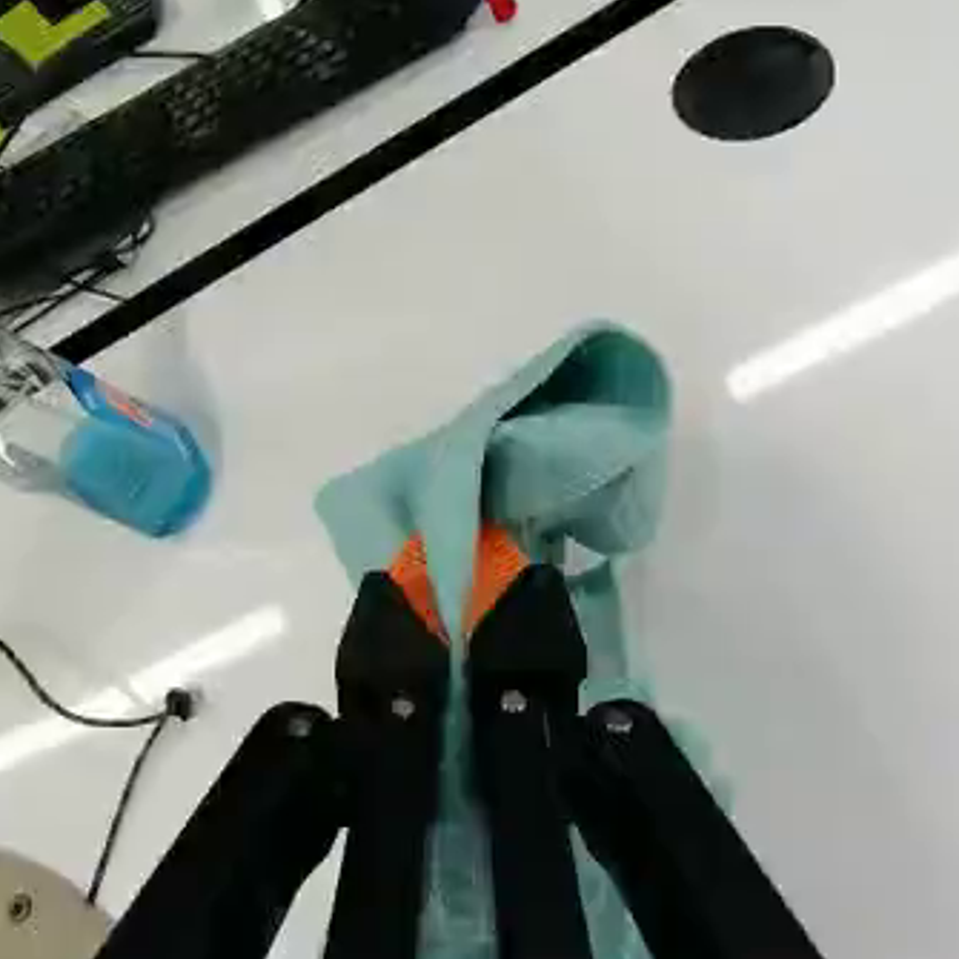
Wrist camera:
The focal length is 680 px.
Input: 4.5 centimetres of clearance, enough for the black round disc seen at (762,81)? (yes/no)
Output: no
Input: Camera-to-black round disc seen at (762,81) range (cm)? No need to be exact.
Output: approx. 41 centimetres
